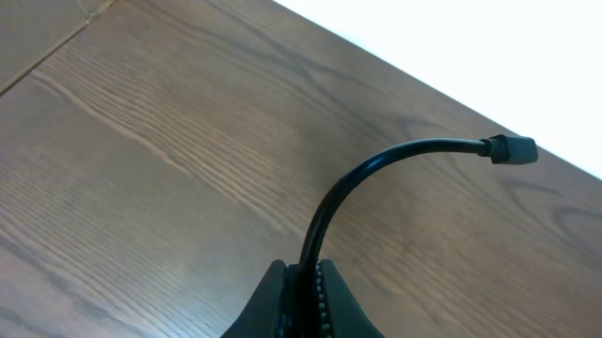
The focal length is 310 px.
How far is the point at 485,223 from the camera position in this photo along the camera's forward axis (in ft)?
1.522

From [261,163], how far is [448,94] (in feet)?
1.144

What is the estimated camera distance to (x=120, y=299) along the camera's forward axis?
371mm

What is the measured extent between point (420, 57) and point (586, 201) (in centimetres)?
36.3

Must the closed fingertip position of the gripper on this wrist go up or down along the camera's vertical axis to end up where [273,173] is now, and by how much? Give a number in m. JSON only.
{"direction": "up", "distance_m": 0.028}

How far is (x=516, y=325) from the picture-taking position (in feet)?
1.372

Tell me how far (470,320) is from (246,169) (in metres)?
0.375

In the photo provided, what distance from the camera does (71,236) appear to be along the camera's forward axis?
0.388 meters

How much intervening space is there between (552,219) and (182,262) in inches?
22.07

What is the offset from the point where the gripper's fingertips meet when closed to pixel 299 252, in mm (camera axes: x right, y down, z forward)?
(-4, 79, 321)

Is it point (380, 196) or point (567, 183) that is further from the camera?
point (567, 183)

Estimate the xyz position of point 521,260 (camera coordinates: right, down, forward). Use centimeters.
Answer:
(32.5, 13.6, 45.1)

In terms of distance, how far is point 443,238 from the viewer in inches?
17.62

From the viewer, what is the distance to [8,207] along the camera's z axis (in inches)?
15.40

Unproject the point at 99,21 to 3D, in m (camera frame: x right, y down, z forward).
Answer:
(-0.341, -0.248, 0.505)

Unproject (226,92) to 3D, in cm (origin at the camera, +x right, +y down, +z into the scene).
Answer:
(-12.3, -12.3, 48.7)

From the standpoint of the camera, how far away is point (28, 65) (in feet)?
1.492

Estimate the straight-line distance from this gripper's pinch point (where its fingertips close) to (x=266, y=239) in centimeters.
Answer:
33.1

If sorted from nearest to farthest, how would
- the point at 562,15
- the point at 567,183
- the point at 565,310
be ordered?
1. the point at 562,15
2. the point at 565,310
3. the point at 567,183

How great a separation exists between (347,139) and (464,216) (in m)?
0.213

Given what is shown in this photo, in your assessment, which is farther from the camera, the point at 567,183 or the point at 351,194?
the point at 567,183

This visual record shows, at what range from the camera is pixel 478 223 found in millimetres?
462

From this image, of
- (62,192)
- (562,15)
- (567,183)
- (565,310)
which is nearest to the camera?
(562,15)

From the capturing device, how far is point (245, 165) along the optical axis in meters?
0.450

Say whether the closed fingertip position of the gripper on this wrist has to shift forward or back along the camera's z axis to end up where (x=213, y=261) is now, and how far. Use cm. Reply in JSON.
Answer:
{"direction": "forward", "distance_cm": 30.4}

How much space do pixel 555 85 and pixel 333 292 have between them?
1.712ft
